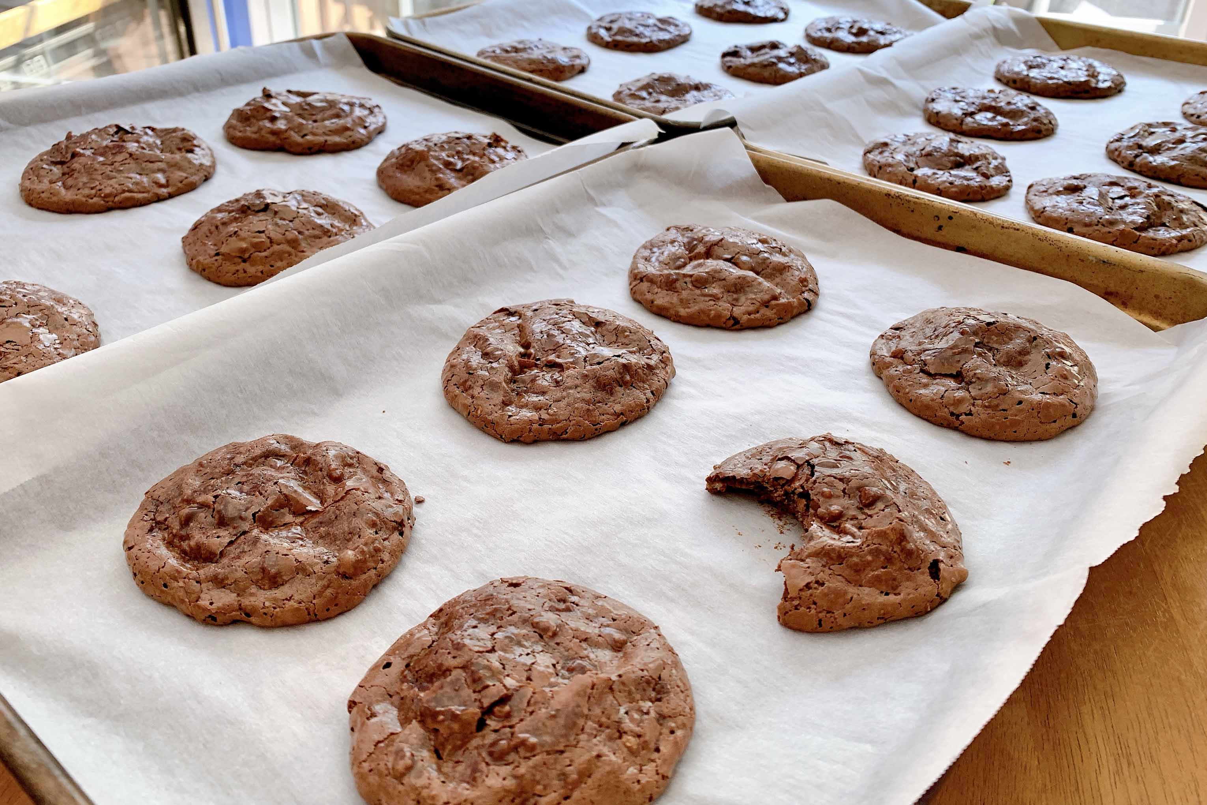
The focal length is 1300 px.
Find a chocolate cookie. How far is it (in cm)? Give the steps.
Location: (269, 532)
Endpoints: (127, 552), (411, 513)
Apparent size = √((411 − 127)² + (552 − 513)²) = 287 px
Physical size ≈ 8.3 cm
Distance = focal length × physical size / apparent size = 1300 × 8.3 / 287 = 37.6 cm
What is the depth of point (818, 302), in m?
0.504
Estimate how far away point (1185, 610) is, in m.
0.371
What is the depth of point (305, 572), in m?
0.362
